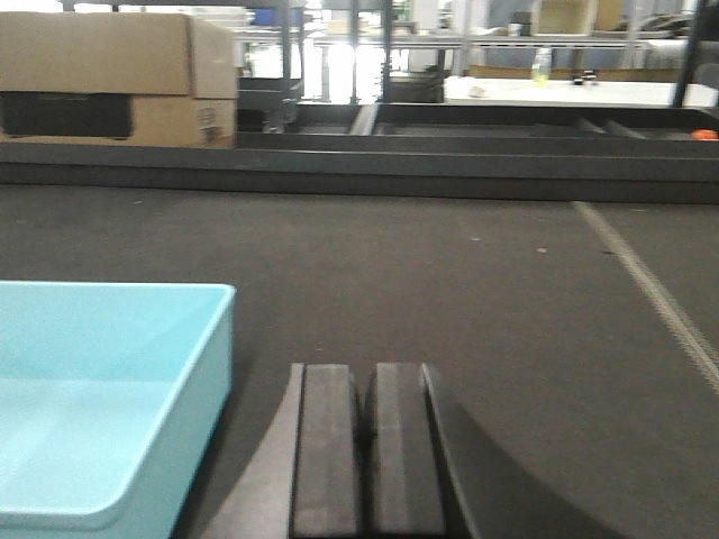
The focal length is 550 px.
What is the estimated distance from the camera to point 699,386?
517 mm

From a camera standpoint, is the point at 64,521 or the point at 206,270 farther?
the point at 206,270

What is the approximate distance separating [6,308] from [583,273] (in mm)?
643

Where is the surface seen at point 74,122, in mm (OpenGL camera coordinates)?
(-504, 233, -990)

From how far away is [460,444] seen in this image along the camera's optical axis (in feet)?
0.28

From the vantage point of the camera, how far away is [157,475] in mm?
333

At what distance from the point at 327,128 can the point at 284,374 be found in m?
1.36

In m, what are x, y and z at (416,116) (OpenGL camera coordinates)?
(0.189, 0.455, -1.834)

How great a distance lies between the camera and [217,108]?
108.3cm

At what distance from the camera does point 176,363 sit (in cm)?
51.3

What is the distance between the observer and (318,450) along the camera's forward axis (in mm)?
86

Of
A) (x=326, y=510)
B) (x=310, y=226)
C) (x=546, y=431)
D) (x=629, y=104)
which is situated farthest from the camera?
(x=629, y=104)

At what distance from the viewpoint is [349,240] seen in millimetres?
807

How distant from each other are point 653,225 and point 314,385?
88.4 centimetres

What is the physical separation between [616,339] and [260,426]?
0.38 meters

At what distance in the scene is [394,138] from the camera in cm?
119.0

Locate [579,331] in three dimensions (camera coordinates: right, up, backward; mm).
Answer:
(236, -84, -597)

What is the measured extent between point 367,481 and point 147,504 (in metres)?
0.29

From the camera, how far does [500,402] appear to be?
1.630ft

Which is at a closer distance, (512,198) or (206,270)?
(206,270)

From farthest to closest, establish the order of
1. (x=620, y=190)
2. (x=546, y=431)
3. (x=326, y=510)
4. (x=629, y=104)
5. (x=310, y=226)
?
1. (x=629, y=104)
2. (x=620, y=190)
3. (x=310, y=226)
4. (x=546, y=431)
5. (x=326, y=510)

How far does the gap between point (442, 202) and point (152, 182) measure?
0.52 m

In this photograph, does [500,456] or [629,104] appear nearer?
[500,456]
